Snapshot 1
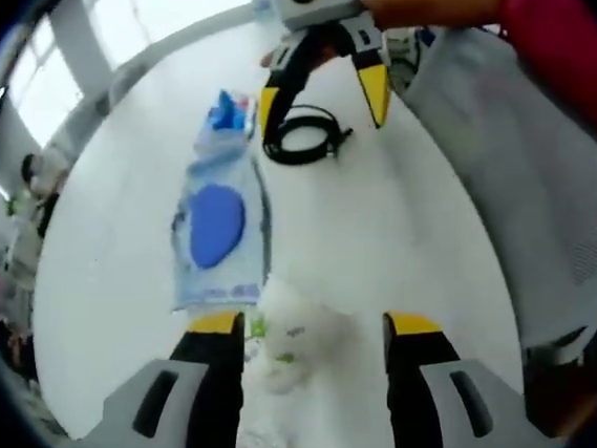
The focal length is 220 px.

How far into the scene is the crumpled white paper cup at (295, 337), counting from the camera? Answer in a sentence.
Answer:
It's roughly 13.1 centimetres from the lens.
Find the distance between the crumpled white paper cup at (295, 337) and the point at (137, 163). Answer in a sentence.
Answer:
The distance is about 47.6 centimetres.
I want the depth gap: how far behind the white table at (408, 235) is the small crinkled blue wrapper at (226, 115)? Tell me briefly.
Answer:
11.7 centimetres, approximately.
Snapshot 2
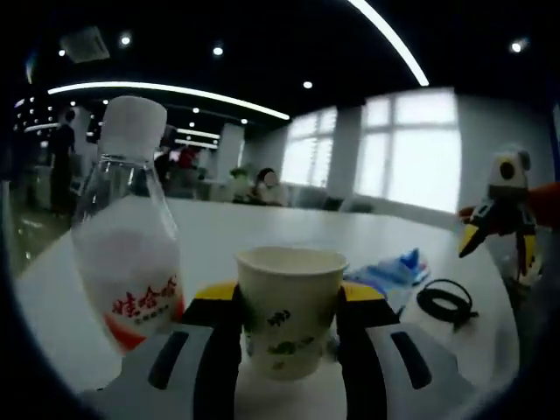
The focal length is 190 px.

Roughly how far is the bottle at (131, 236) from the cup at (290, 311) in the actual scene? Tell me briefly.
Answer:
approx 7.3 centimetres
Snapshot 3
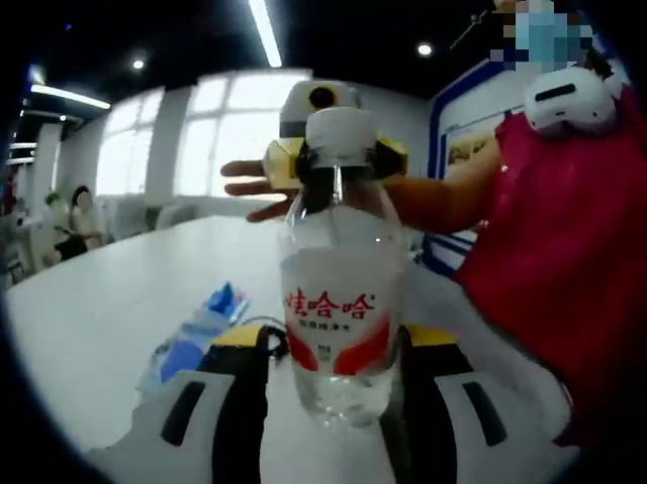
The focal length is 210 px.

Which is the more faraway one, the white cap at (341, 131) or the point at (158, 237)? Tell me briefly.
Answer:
The point at (158, 237), by depth.
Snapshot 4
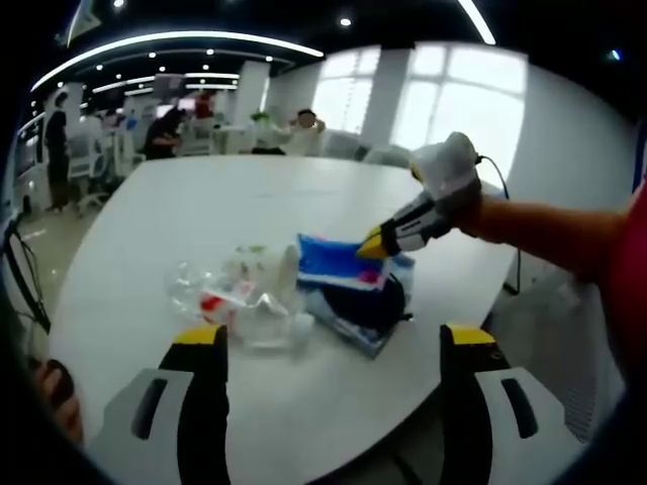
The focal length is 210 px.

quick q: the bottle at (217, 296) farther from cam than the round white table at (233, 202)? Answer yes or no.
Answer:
No.
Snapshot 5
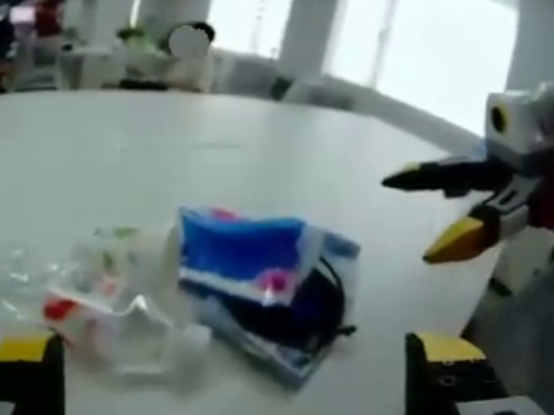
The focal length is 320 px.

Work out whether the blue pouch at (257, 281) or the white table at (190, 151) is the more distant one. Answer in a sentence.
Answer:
The white table is further.
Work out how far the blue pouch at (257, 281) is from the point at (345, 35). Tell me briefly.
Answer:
303.0 centimetres or so.
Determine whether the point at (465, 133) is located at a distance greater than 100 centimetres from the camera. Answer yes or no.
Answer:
Yes.
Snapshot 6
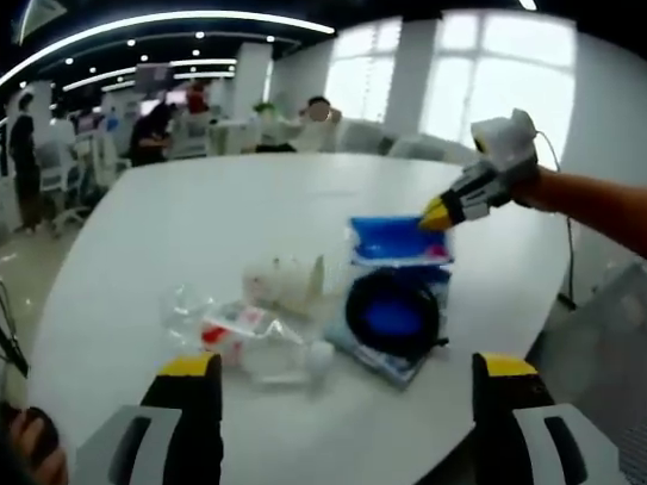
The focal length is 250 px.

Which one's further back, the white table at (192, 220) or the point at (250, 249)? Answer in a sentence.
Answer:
The white table at (192, 220) is deeper.
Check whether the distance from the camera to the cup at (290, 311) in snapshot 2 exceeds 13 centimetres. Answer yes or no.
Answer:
No.
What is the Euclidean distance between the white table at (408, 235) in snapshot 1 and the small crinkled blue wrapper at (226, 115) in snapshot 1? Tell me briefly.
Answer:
Just about 32.6 centimetres.
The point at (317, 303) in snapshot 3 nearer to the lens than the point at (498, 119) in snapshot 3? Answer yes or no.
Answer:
Yes.
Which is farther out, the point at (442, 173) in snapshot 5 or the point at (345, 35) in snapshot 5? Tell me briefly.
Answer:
Probably the point at (345, 35) in snapshot 5.
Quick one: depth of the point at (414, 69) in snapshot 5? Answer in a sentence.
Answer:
I'd say 229.5 centimetres.
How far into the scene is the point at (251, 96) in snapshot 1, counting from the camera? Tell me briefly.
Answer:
About 40.4 centimetres.
